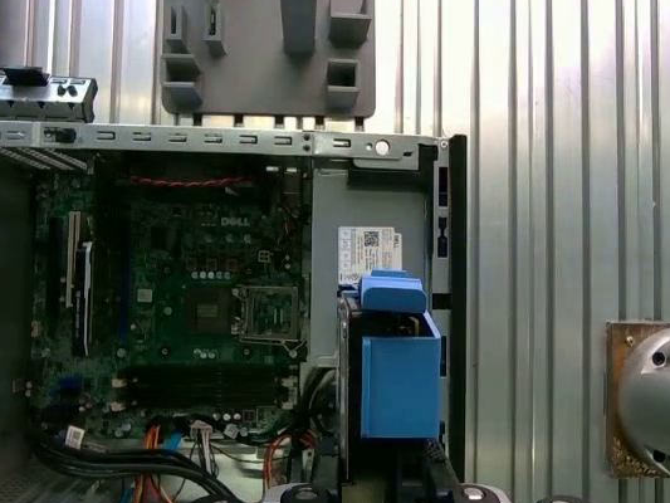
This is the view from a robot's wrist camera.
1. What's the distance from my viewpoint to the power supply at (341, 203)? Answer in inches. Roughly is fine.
Close to 13 in.
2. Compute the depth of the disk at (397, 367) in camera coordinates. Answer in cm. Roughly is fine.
Around 13 cm.
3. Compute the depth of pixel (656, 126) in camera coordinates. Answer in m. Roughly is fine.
Around 0.51 m.
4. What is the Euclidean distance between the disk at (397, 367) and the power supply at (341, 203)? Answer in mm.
Roughly 218 mm in a straight line.
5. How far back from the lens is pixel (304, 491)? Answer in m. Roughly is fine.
Around 0.12 m.
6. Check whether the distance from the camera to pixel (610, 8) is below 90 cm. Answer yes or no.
Yes.
